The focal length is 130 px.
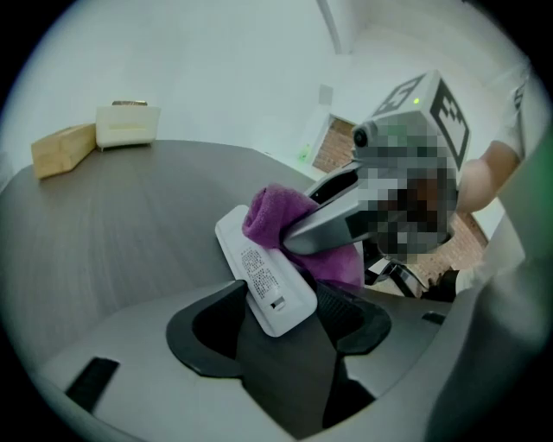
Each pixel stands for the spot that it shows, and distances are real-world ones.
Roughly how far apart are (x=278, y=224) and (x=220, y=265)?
78mm

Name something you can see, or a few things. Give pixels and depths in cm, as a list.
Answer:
- white remote control [260,272]: 10.2 cm

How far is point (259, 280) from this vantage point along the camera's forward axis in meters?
0.10

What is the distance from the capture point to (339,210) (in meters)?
0.08

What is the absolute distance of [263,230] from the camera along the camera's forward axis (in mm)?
90

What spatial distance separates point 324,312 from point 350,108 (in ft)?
6.29

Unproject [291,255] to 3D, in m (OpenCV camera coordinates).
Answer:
(0.011, 0.029, 0.104)

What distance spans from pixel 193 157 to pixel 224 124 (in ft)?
1.44

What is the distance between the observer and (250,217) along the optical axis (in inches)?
3.95

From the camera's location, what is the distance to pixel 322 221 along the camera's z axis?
0.262ft

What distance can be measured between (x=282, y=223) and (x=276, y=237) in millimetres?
12

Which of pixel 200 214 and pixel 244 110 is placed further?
pixel 244 110

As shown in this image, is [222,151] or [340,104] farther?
[340,104]

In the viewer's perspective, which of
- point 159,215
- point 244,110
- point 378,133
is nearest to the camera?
point 378,133

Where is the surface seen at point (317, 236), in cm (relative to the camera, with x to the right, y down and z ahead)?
(2.6, 1.1, 8.5)

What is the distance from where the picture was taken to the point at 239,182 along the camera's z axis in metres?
0.30

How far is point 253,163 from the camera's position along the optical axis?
512 millimetres

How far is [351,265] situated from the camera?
11.1cm
